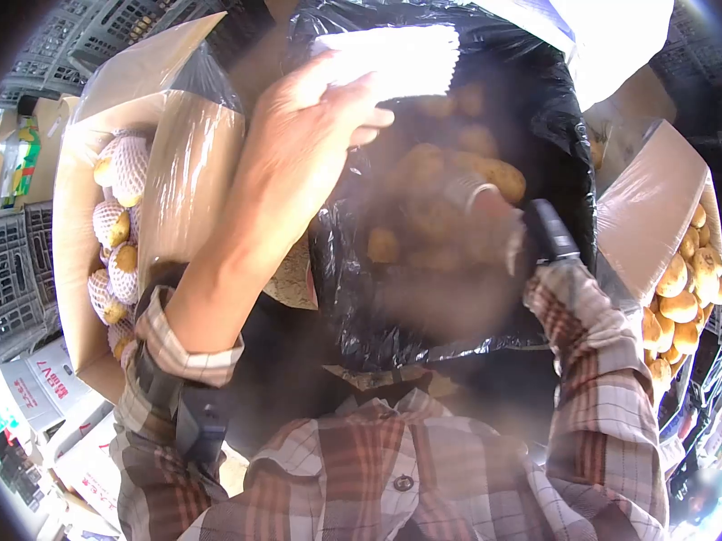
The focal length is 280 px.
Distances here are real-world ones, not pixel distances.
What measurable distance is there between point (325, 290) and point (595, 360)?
0.906ft

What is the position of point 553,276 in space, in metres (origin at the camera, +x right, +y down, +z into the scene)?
(0.197, 0.003, 0.235)

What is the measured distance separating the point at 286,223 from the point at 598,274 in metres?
0.385

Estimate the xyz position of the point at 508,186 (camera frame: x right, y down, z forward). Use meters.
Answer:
(0.234, -0.138, 0.385)

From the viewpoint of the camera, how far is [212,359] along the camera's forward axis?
14.5cm

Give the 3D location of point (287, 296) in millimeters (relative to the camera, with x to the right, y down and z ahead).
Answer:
(-162, 55, 593)

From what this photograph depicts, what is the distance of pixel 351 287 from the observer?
299mm

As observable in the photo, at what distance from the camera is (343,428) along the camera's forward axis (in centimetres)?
20.4

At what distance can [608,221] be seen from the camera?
28.0cm

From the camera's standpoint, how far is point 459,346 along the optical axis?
0.964ft

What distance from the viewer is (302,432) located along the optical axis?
19.8 centimetres

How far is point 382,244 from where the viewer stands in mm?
509

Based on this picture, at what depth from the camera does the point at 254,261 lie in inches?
4.88

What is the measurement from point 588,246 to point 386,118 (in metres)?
0.301

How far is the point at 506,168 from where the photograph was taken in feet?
1.257
